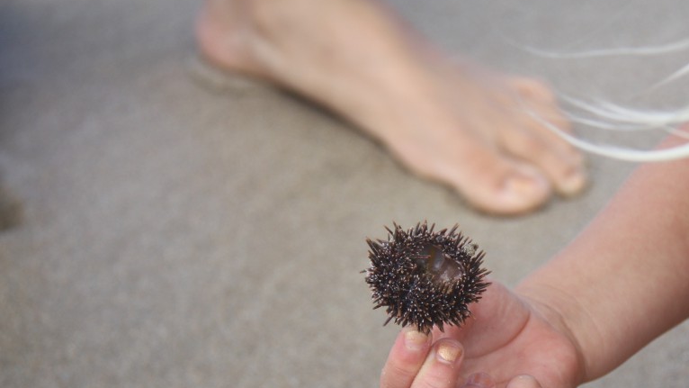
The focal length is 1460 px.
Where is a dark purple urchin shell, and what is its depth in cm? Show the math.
Location: (425, 276)
Edges: (366, 269), (487, 284)
Apparent size = √((487 − 366)² + (284 − 269)²) = 122 px
Actual size ≈ 4.5 cm
Depth = focal length × actual size / apparent size = 1460 × 4.5 / 122 = 53.9 cm
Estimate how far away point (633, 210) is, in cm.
65.4
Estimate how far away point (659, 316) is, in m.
0.637
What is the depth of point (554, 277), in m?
0.632
